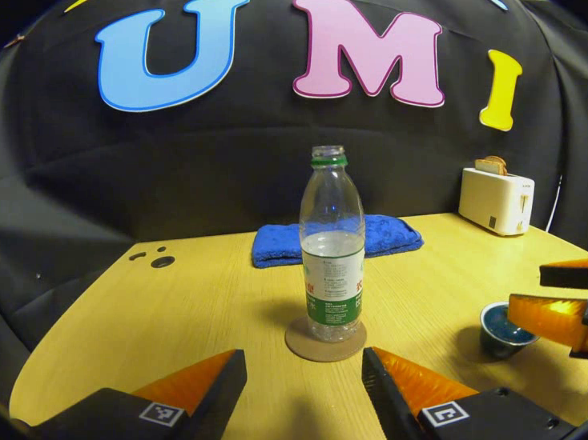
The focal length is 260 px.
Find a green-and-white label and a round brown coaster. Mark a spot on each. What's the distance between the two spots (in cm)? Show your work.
Green-and-white label: pixel (332, 273), depth ≈ 22.6 cm
Round brown coaster: pixel (317, 350), depth ≈ 26.2 cm
Offset across the image ≈ 10.7 cm
Depth offset = 26.2 − 22.6 = 3.6 cm
Straight-line distance = √(offset across the image² + depth offset²) = √(10.7² + 3.6²) = 11.3 cm
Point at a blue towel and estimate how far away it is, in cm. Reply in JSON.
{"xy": [392, 238], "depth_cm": 49.1}
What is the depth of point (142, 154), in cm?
41.6
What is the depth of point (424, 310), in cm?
31.5
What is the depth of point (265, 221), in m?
0.581
